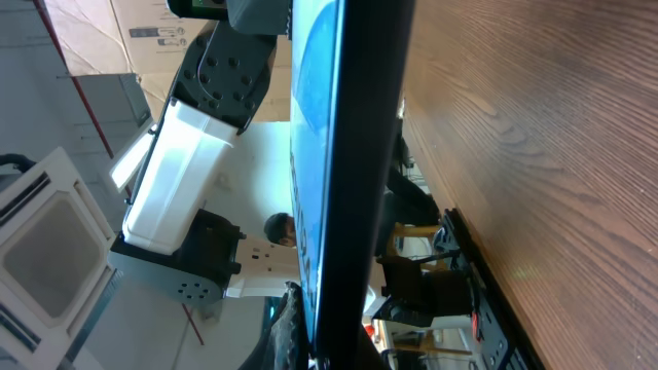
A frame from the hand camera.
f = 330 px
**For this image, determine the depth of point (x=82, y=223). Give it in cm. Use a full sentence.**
The depth of point (x=82, y=223) is 228.9 centimeters.

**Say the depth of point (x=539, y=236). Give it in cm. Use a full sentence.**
The distance between the lens and point (x=539, y=236) is 35.0 centimeters.

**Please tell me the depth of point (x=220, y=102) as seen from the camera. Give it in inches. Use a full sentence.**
Point (x=220, y=102) sits 9.2 inches from the camera.

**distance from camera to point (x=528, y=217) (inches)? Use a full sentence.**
The camera sees point (x=528, y=217) at a depth of 14.4 inches.

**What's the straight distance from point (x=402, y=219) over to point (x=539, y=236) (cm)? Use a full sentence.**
From point (x=402, y=219) to point (x=539, y=236) it is 154.2 centimeters.

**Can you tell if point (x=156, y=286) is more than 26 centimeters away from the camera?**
yes

